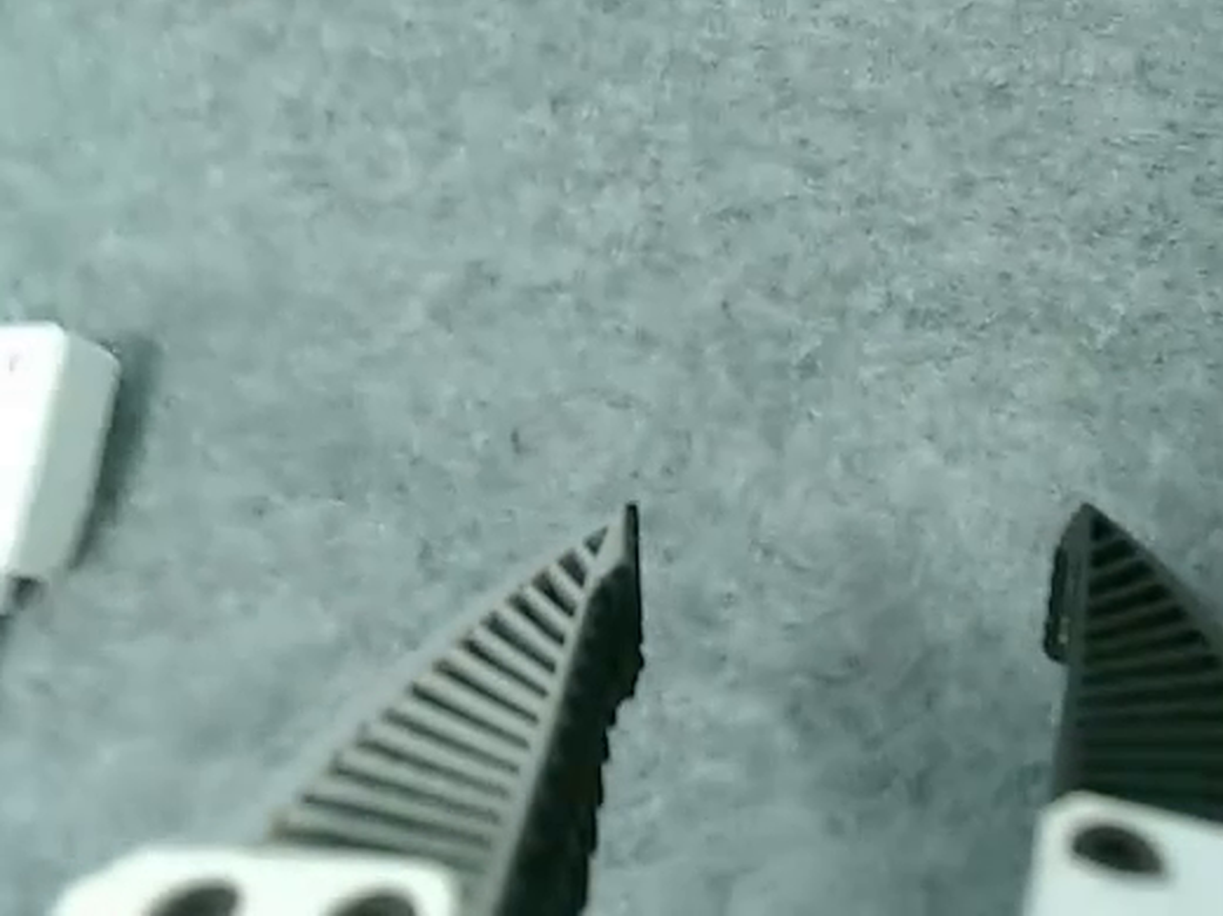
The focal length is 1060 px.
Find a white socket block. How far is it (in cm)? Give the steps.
Pixel: (59, 381)
Edge pixels: (59, 327), (59, 569)
Apparent size = 569 - 327 = 242 px
Physical size ≈ 4.9 cm
Depth = focal length · physical size / apparent size = 1060 · 4.9 / 242 = 21.5 cm
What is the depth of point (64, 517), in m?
0.21
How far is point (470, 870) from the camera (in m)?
0.08
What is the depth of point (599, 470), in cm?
21.6
